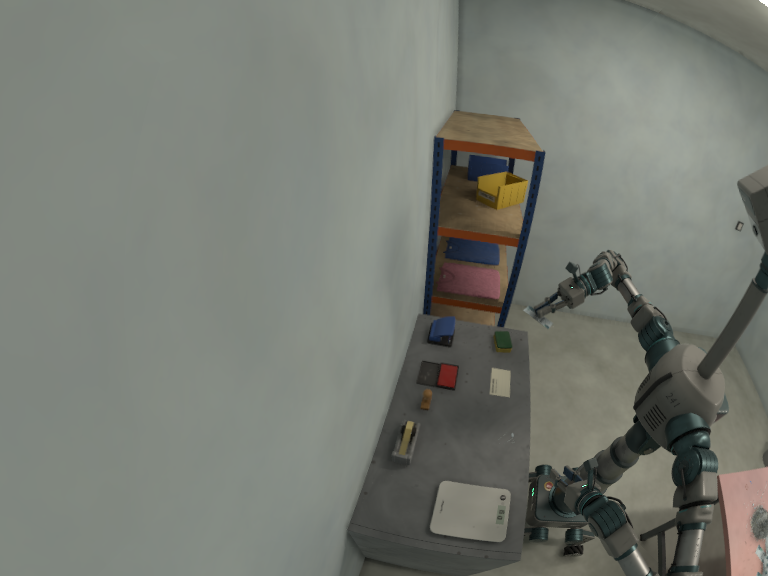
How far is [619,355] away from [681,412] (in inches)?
84.37

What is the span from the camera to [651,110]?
1512mm

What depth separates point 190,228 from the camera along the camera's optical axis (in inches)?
7.16

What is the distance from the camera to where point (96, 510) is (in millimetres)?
107

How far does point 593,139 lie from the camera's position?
1805 mm

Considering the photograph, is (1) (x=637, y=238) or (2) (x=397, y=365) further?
(1) (x=637, y=238)

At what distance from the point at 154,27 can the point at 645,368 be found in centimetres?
316.3

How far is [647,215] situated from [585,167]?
0.677m

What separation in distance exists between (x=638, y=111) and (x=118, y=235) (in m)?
2.632

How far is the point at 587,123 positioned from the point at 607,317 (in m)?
1.766

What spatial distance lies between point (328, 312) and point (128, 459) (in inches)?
12.50

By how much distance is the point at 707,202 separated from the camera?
1670 millimetres

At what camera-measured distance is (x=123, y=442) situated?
0.137 m

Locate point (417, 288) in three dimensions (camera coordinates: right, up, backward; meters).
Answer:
(0.134, -0.002, -1.321)

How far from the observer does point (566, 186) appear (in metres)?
2.072

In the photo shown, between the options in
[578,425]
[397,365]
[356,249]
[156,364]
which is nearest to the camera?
[156,364]

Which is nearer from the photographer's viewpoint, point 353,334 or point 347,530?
point 353,334

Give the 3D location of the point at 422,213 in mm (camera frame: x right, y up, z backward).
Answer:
(136, 262, -1141)

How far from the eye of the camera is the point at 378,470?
90.4 centimetres

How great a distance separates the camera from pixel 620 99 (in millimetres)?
1566

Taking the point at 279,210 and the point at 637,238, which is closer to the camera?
the point at 279,210

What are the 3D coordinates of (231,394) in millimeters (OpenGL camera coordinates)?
(-127, -89, -247)

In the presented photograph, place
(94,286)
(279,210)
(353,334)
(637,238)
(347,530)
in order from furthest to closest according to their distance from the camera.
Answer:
(637,238) > (347,530) > (353,334) > (279,210) > (94,286)
